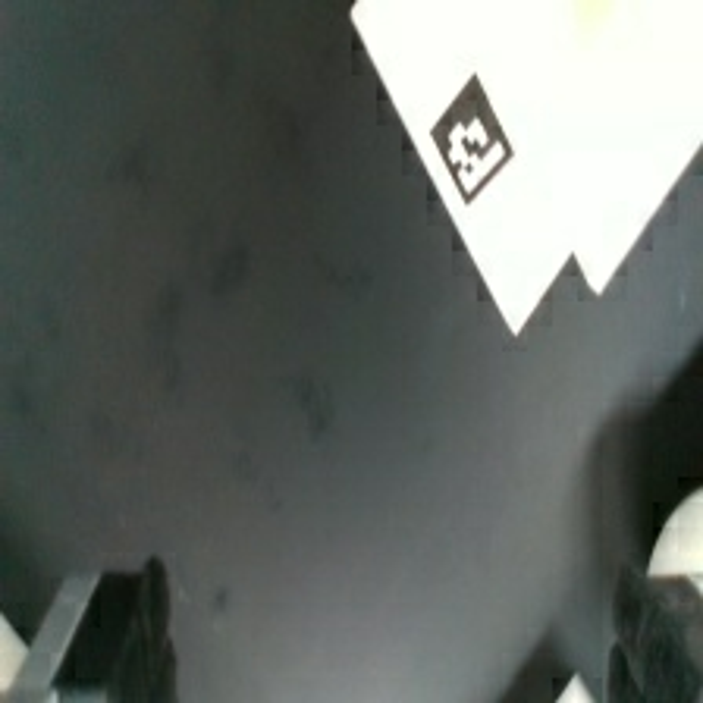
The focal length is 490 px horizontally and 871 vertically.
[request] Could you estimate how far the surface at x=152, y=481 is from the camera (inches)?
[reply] Around 7.6 in.
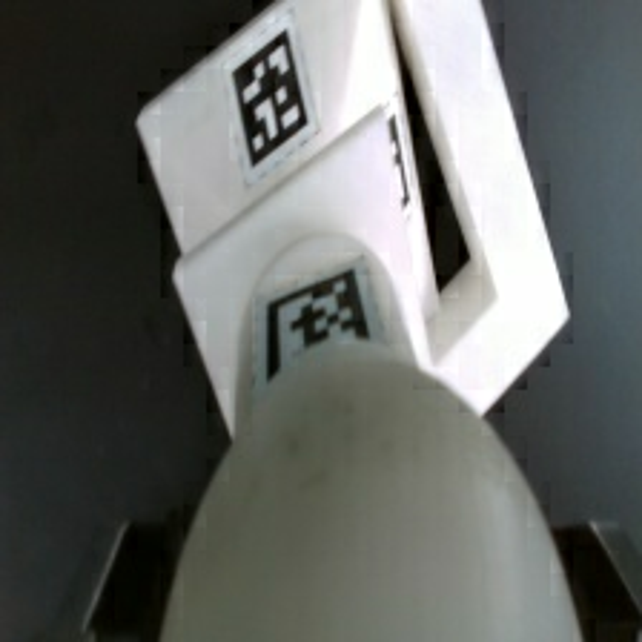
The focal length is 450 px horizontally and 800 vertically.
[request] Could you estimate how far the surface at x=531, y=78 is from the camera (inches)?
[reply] Around 6.8 in.
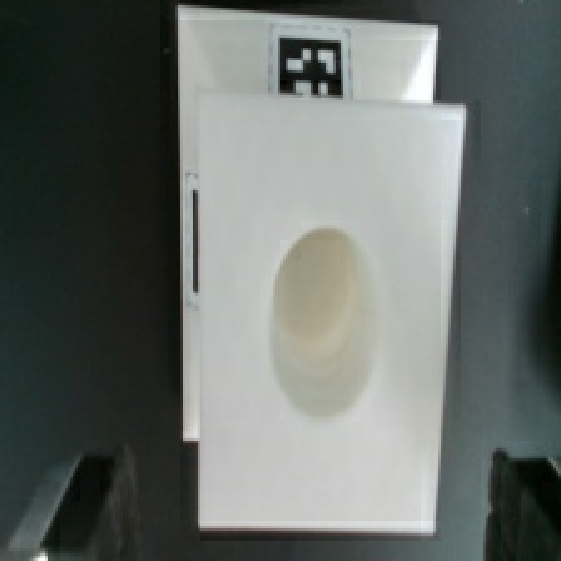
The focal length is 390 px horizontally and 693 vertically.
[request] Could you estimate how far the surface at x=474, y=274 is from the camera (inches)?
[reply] Around 6.1 in.
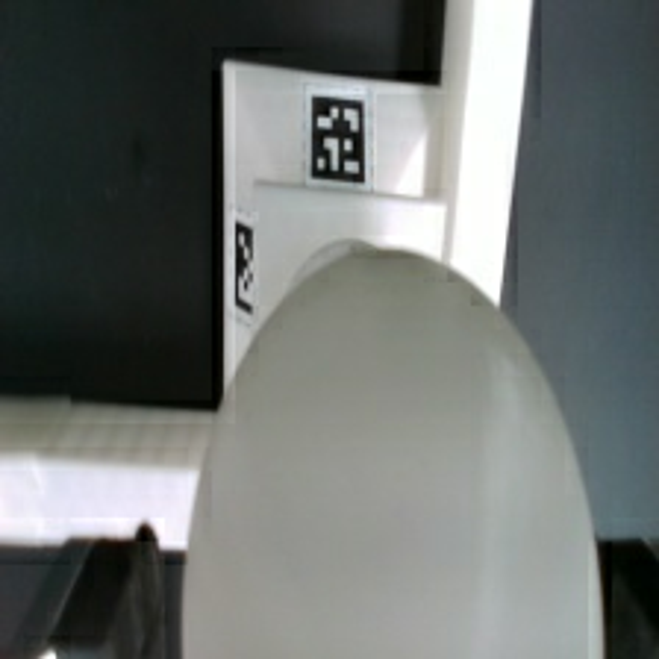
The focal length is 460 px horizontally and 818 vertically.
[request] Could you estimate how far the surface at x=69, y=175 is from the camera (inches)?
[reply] Around 7.2 in.
